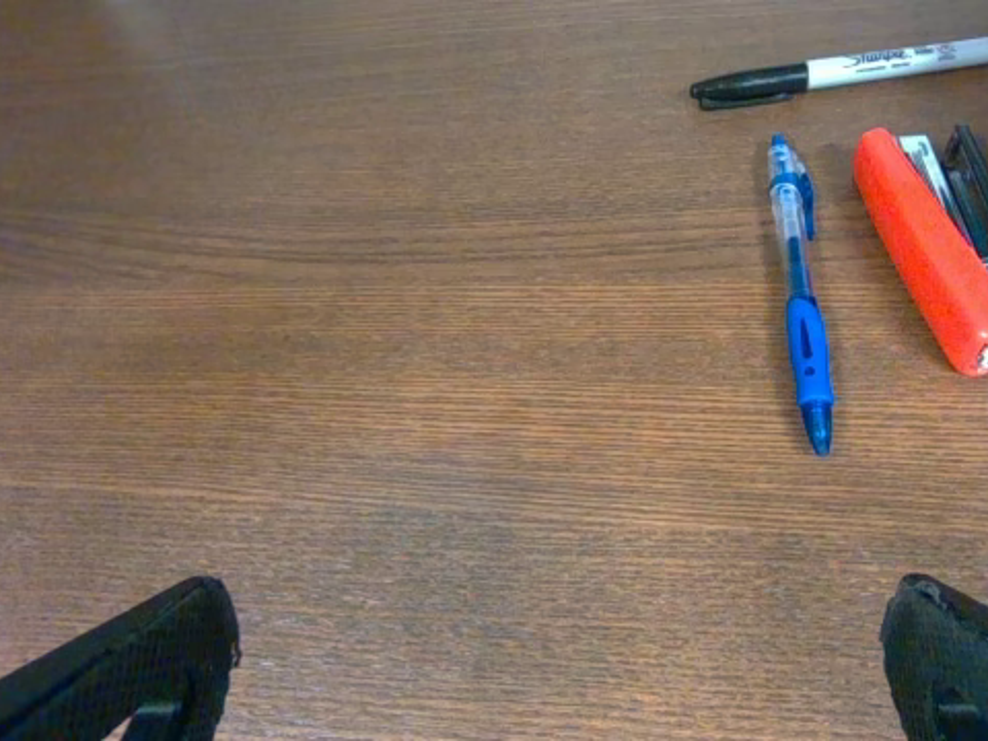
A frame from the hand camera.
Suppose the orange stapler was the goal and the gripper had been traveling to the right as the camera sees it. Has it stopped short or overshot?
(A) overshot
(B) stopped short
Answer: B
To get the orange stapler farther from the gripper, should someone slide it right or left in the camera image?
(A) left
(B) right
Answer: B
